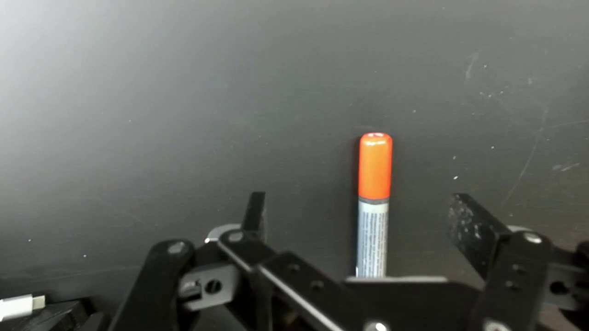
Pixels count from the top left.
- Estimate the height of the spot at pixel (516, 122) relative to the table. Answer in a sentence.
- Relative to the table, the height of the spot at pixel (516, 122) is 0.0 cm.
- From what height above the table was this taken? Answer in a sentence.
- The camera is 19.9 cm above the table.
